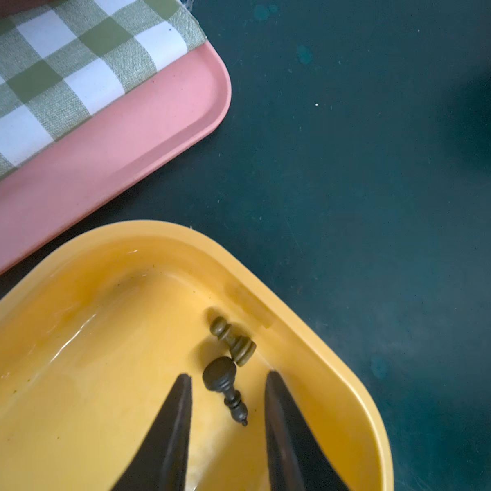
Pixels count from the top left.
Relative to the gripper's current aim, how far over and up or down is the pink tray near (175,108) (m)? Number only. Count left and down as positive.
[+0.033, -0.079]
Moving forward 0.06 m along where it's aimed, does the hand stay short of the pink tray? (yes/no)
Yes
